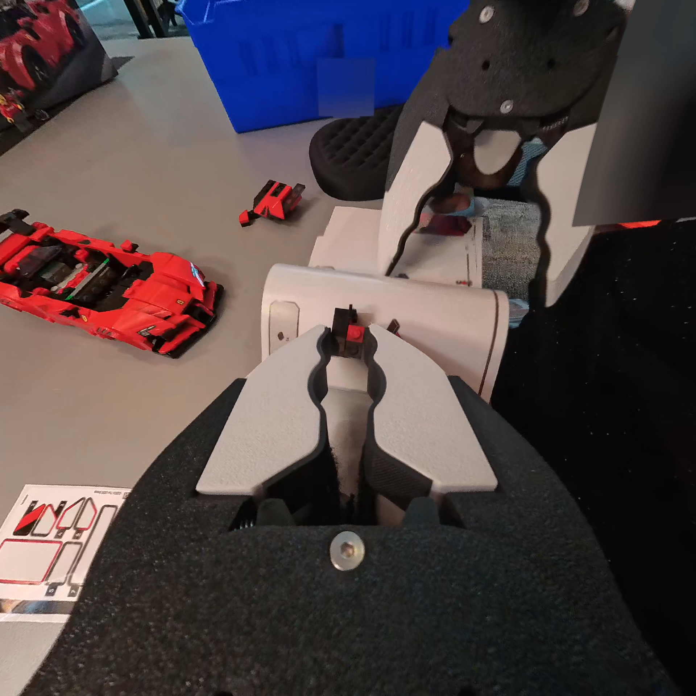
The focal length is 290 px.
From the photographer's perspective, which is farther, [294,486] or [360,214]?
[360,214]

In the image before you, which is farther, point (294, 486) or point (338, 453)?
point (338, 453)

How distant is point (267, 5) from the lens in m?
0.259

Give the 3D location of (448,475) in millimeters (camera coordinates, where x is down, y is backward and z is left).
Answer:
(28, -65, -23)

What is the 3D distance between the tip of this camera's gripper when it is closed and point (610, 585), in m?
0.116

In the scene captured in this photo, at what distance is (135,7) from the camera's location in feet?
6.936

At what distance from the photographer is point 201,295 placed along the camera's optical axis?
19.7 centimetres

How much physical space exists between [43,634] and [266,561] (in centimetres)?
16.7

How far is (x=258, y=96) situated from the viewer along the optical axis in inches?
12.54

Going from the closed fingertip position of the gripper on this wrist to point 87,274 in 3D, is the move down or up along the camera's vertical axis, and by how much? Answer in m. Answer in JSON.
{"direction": "up", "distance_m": 0.047}

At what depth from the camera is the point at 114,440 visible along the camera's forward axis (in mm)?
169

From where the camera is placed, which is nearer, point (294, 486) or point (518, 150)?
point (294, 486)

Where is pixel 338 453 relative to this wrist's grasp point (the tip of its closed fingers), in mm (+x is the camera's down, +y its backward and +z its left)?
(64, -11, 5)

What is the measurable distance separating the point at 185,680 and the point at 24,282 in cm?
28.3

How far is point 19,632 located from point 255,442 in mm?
165

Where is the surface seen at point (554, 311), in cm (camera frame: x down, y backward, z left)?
(-2.7, -21.3, -15.1)

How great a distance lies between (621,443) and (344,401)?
0.148 m

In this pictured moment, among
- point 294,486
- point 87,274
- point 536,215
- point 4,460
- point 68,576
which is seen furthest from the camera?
point 536,215

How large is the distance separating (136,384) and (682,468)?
30.0 centimetres

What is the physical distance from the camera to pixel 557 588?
45 millimetres

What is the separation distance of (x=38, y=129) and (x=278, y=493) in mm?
619

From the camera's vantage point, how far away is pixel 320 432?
0.076 metres

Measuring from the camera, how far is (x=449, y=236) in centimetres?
23.4

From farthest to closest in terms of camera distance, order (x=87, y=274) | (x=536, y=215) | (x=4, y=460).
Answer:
(x=536, y=215)
(x=87, y=274)
(x=4, y=460)

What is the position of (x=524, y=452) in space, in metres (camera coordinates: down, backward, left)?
(0.025, -0.071, -0.043)

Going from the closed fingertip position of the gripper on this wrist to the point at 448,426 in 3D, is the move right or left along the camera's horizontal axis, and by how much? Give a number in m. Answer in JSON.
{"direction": "right", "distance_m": 0.027}

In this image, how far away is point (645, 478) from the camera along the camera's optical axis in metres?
0.143
